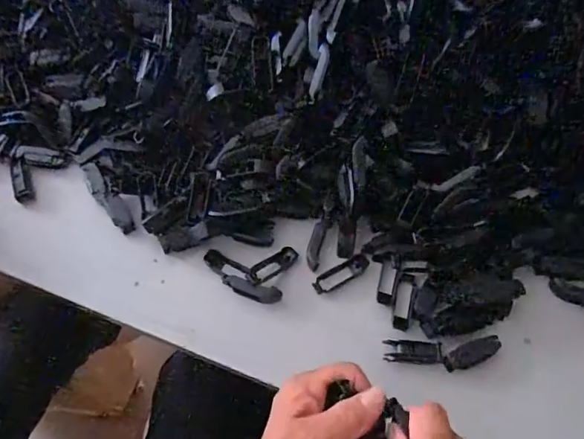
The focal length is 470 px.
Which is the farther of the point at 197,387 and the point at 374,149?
the point at 197,387

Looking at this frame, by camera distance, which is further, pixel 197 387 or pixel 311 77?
pixel 197 387

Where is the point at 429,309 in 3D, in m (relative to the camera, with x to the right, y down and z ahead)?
(0.119, 0.078, 0.408)

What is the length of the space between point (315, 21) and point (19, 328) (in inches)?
20.52

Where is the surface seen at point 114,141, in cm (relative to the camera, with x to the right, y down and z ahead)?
(-18.8, -8.2, 49.4)

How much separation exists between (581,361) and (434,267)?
0.467ft

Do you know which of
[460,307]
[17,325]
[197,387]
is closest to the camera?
[460,307]

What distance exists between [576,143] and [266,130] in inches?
11.20

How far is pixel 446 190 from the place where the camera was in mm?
438

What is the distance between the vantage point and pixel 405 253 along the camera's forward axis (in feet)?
1.407

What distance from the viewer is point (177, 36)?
1.530 ft

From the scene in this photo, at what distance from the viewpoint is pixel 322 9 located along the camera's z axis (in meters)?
0.429

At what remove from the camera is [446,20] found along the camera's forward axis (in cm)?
42.4

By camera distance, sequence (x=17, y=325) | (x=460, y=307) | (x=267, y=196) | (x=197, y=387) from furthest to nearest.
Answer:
(x=17, y=325), (x=197, y=387), (x=267, y=196), (x=460, y=307)

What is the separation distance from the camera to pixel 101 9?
0.502 m

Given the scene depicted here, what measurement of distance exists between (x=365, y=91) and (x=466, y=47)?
98mm

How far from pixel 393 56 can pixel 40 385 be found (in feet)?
1.945

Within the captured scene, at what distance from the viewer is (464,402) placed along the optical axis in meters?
0.388

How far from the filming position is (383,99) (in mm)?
436

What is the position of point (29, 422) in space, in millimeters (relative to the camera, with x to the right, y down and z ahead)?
(-338, 260, 602)

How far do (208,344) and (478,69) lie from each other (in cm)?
34.7

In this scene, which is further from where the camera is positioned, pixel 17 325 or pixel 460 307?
pixel 17 325

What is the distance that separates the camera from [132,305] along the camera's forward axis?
0.427m
